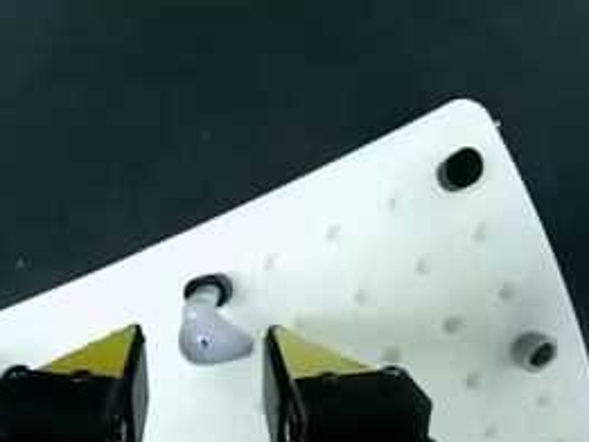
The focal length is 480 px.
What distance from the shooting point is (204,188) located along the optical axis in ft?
0.493

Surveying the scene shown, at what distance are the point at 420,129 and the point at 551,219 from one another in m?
0.056

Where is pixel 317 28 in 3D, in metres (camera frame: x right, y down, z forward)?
(0.009, -0.064, 0.151)

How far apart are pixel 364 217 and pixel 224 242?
0.138 feet

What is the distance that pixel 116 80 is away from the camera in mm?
154

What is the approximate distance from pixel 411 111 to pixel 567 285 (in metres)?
0.080

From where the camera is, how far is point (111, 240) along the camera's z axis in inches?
5.93

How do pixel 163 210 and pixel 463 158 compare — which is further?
pixel 163 210

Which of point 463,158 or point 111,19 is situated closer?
point 463,158

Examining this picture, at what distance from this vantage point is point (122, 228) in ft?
0.494

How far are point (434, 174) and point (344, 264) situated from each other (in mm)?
38

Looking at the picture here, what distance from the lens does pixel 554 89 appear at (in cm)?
14.6

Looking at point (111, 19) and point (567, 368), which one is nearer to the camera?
point (567, 368)

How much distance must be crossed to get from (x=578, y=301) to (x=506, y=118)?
6.7 centimetres

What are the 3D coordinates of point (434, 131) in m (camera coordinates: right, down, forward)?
(0.043, -0.026, 0.140)

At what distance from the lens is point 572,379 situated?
5.23 inches

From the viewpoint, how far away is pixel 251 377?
0.138 metres

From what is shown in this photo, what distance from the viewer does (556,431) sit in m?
0.132

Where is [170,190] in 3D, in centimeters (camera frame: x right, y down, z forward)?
(-4.0, -1.0, 15.1)

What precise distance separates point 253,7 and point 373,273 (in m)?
0.097

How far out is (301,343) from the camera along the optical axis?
10.7 cm
